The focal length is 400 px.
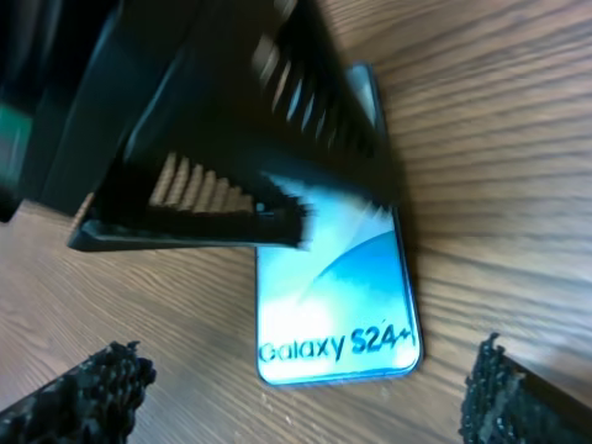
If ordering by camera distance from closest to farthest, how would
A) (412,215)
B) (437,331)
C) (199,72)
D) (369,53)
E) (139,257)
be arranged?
(199,72) < (437,331) < (412,215) < (369,53) < (139,257)

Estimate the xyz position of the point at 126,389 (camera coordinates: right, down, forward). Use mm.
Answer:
(-36, 36, 87)

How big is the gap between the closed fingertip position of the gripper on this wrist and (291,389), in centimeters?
11.6

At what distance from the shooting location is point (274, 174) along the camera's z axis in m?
0.10

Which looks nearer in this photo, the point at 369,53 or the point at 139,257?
the point at 369,53

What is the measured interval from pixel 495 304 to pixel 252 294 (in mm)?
137

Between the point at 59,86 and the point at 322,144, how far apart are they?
59 mm

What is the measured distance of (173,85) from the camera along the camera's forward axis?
0.220 feet

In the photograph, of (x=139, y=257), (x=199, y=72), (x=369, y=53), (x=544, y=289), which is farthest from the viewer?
(x=139, y=257)

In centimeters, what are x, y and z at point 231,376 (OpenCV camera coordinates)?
(-3.7, 8.9, 23.2)

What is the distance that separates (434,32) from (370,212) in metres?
0.10

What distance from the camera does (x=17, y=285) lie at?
59.2cm

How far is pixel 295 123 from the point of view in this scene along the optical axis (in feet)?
0.31

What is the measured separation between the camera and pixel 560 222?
0.14 metres

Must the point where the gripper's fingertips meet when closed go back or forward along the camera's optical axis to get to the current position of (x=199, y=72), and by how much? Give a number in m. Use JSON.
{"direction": "back", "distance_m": 0.027}

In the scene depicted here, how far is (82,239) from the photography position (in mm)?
114

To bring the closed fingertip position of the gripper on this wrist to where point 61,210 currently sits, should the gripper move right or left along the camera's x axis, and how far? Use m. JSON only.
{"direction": "left", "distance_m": 0.061}

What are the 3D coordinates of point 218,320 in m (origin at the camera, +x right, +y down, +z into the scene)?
(-0.048, 0.062, 0.254)

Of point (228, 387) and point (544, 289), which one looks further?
point (228, 387)

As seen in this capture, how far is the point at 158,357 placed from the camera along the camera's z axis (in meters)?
0.29

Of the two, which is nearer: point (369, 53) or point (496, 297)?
point (496, 297)

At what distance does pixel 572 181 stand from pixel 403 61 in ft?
0.35

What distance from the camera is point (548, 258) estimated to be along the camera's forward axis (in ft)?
0.45

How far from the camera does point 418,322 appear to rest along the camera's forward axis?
0.532 ft

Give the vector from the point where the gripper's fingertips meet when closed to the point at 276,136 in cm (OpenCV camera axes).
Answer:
(-0.7, -5.3, -0.8)

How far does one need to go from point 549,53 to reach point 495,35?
1.11 inches

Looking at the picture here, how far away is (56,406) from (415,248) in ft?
0.47
